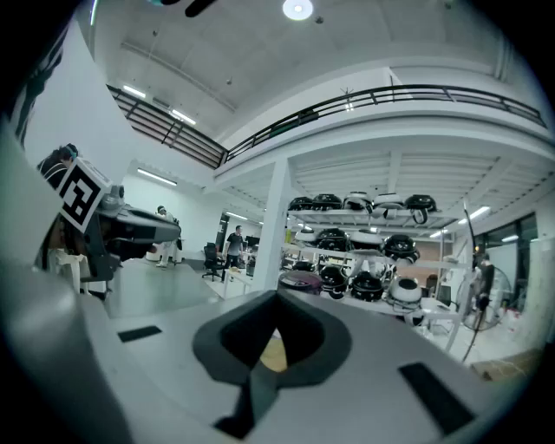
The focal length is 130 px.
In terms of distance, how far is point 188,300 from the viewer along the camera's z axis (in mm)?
1658

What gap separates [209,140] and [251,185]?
185.7 cm

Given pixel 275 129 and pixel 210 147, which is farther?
pixel 210 147

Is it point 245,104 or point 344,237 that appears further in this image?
point 245,104

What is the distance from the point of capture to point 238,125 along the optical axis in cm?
378.9

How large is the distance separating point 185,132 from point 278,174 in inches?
123.00

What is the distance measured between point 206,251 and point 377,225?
4338 mm

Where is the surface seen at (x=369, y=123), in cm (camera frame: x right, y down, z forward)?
(104.8, -115.0, 109.1)

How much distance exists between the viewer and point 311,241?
1.45 m

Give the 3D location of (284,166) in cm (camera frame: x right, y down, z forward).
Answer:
(9.5, -80.2, 174.3)

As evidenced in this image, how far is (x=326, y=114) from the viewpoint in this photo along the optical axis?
184.3 cm

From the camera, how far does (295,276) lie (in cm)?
84.8

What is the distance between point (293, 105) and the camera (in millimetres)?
2685

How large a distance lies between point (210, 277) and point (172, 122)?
14.950 ft

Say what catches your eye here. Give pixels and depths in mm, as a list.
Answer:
- cooker [300,280]: 771 mm

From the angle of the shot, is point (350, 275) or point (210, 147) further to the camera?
point (210, 147)

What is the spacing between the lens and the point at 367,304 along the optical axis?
0.92 meters

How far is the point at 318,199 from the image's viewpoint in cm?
137.7
